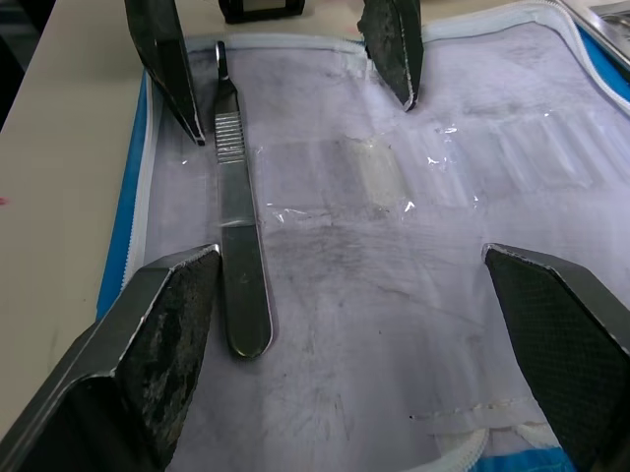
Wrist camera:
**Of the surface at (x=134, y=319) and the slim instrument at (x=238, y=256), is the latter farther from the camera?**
yes

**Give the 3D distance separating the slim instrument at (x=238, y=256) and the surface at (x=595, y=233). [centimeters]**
About 11.2 centimeters, straight-line.

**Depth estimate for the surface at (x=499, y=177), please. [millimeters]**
The camera is 133 millimeters from the surface at (x=499, y=177).

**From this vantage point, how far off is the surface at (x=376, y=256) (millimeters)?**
Somewhere near 112 millimeters.

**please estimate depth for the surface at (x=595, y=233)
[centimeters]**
About 12.2 centimeters.

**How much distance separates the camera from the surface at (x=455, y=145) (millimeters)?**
The depth is 140 millimeters.

